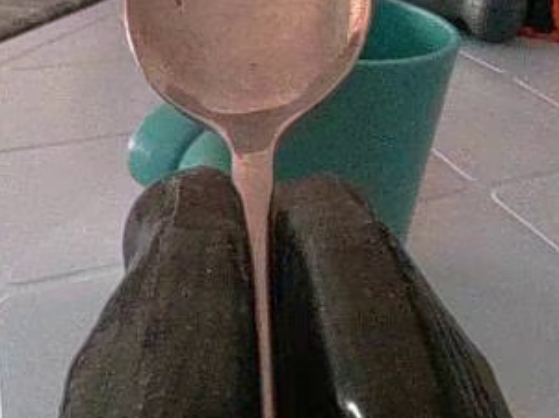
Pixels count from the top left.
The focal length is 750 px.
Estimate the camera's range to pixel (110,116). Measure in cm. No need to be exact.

37 centimetres

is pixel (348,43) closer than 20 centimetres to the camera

yes

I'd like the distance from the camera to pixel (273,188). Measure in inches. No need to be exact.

5 inches

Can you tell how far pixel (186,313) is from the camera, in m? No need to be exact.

0.06 metres

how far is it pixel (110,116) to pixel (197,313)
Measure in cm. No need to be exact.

32 centimetres

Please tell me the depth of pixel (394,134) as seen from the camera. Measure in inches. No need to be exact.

8 inches

